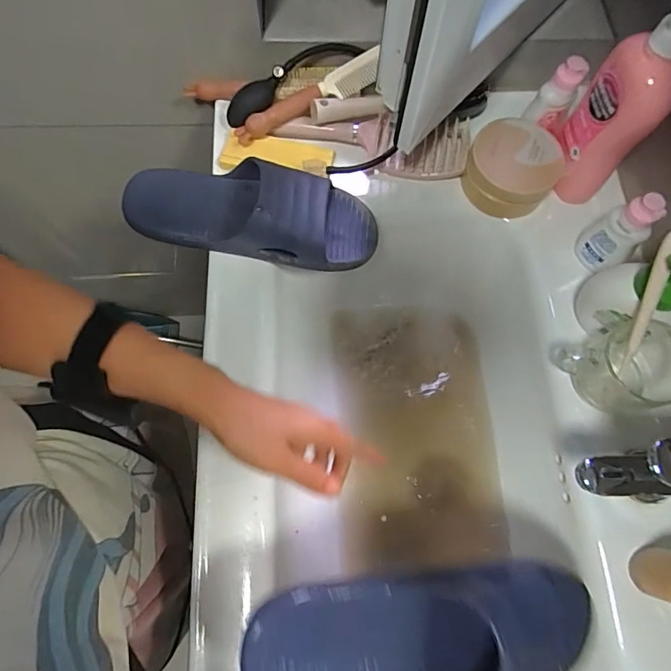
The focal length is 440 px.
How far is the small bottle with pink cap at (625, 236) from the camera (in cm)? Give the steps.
Edge pixels: (577, 259), (665, 202)
Real size parallel to the image plane ≈ 11.1 cm
Size in the image = √((665 - 577)² + (259 - 202)²) = 105 px
Distance = focal length · real size / size in the image = 440 · 11.1 / 105 = 46.5 cm
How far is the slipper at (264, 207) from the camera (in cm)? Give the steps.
Edge pixels: (126, 184), (378, 233)
Real size parallel to the image plane ≈ 28.1 cm
Size in the image = √((378 - 126)² + (233 - 184)²) = 257 px
Distance = focal length · real size / size in the image = 440 · 28.1 / 257 = 48.1 cm
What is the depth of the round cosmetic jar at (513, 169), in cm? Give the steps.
Edge pixels: (464, 169), (565, 168)
Real size parallel to the image plane ≈ 12.1 cm
Size in the image = √((565 - 464)² + (169 - 168)²) = 101 px
Distance = focal length · real size / size in the image = 440 · 12.1 / 101 = 52.7 cm
